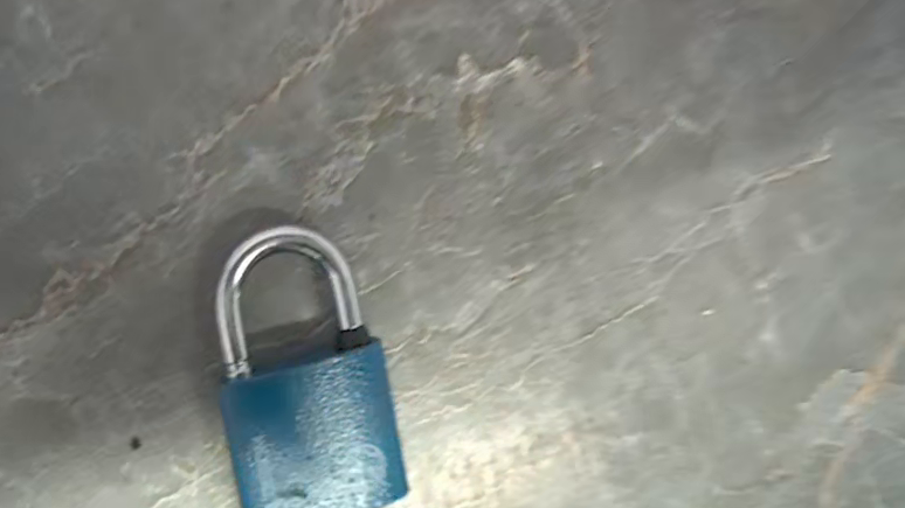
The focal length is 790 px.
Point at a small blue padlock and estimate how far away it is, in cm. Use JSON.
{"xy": [313, 443], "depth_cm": 17.0}
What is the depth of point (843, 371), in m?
0.230
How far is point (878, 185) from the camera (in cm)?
23.0
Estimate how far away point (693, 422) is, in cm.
21.5
